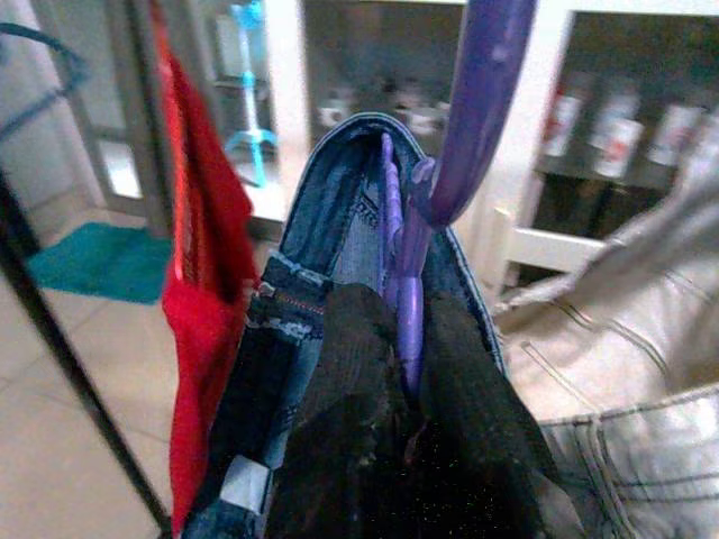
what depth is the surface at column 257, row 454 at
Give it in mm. about 204 millimeters
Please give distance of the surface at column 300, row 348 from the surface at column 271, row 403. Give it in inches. about 1.1 inches
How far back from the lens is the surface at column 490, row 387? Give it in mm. about 66 millimeters
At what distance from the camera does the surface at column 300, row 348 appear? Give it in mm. about 211 millimeters
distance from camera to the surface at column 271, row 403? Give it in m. about 0.209 meters
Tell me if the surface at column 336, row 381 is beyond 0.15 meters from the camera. nope
